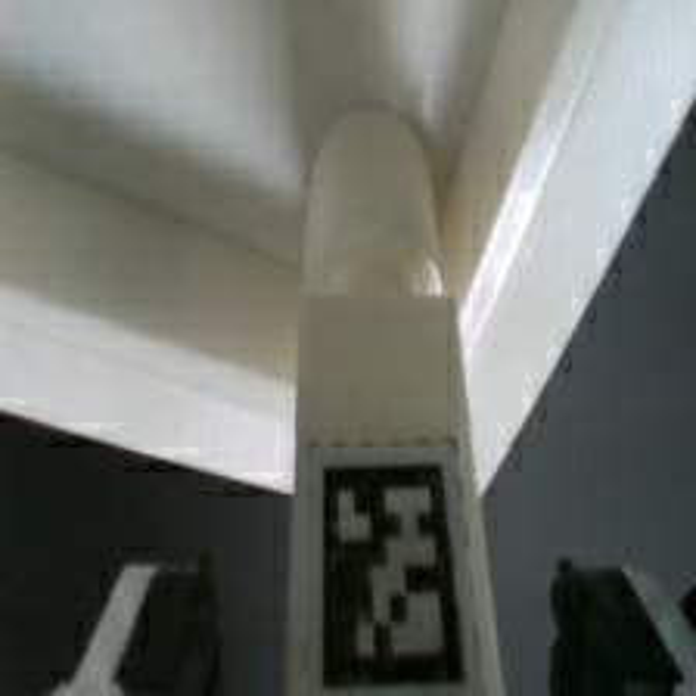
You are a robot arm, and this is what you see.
For the spot at (281, 365) and the spot at (380, 663), whose distance to the camera is larger?
=> the spot at (281, 365)
Between the spot at (334, 60) and the spot at (365, 467), which is at greater depth?
=> the spot at (334, 60)
Say the depth of the spot at (523, 100). Measure in inches.
=> 3.8 inches
How far into the scene is the spot at (526, 309), counting from the camera, in inches?
=> 4.4 inches
